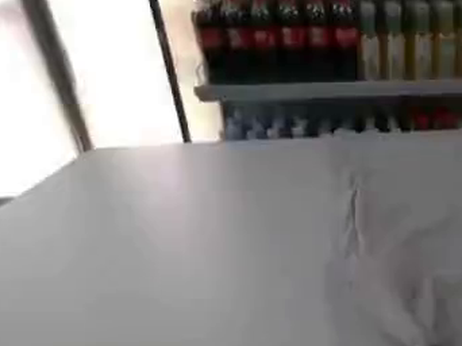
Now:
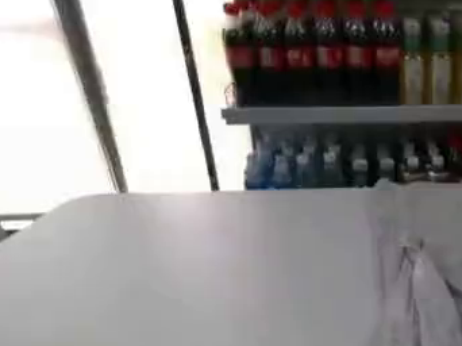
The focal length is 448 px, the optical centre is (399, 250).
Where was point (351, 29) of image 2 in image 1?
[313, 10]
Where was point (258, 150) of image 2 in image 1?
[230, 126]
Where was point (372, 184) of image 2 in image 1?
hidden
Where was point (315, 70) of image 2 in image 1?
[280, 49]
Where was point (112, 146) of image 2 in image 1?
[81, 124]
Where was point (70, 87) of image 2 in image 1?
[35, 69]
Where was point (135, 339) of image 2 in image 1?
[171, 227]
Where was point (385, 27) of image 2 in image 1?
[343, 9]
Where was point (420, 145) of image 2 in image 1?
[381, 119]
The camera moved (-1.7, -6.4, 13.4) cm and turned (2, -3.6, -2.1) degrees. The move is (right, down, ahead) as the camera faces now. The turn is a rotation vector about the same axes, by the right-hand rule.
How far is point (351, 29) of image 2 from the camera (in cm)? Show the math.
In image 1: (313, 10)
Lens distortion: small
Without the rotation = (313, 10) rotated by (-2, 3.6, 2.1) degrees = (351, 29)
Shift in x = 351 - 351 = 0 px, too small to triangulate
Estimated depth ~ 108.0 cm
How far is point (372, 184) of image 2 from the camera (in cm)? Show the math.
In image 1: hidden, so can't triangulate
Estimated depth ~ 126.6 cm
